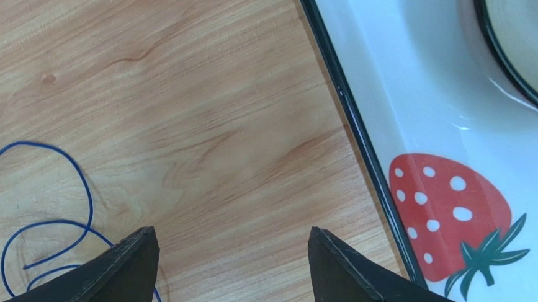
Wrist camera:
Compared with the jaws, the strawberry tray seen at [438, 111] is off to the right.
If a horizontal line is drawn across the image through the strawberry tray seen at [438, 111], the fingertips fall below it.
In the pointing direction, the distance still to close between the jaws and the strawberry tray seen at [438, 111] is 0.08 metres.
